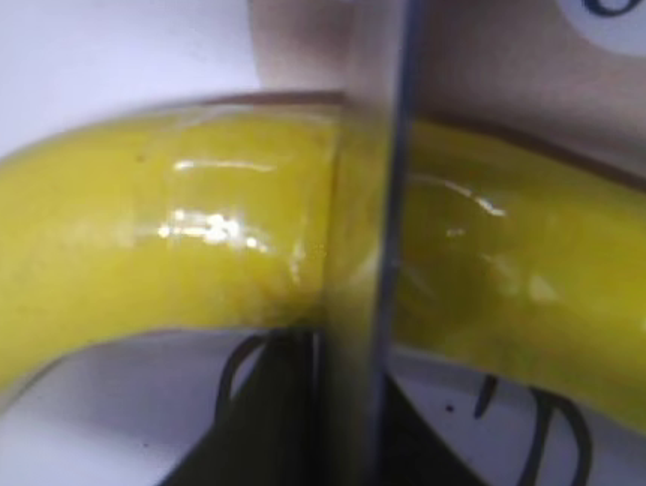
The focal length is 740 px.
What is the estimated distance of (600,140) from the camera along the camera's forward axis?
0.125 metres

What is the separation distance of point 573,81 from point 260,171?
60mm

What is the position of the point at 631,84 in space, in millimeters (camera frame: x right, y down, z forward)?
(51, -26, 123)

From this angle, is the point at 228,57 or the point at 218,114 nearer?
the point at 218,114

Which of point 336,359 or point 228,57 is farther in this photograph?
point 228,57

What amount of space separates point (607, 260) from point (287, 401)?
1.75 inches

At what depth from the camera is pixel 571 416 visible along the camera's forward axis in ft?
0.436

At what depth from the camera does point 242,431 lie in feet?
0.283

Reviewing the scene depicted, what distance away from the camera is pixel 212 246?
96 mm

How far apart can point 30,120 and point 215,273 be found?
5.2 cm

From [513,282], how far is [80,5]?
8.3cm

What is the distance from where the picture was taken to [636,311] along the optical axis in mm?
96

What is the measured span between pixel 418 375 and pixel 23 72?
3.38 inches

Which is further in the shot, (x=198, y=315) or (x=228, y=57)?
(x=228, y=57)

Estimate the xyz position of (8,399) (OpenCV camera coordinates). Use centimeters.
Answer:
(-4.9, 2.4, 11.6)

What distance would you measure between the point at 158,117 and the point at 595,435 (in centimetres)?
9.2

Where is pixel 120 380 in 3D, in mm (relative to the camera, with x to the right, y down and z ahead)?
(-36, 24, 132)

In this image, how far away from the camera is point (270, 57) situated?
0.123 meters

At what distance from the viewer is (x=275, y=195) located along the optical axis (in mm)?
96

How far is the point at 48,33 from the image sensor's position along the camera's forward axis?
122 mm

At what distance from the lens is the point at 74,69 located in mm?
123
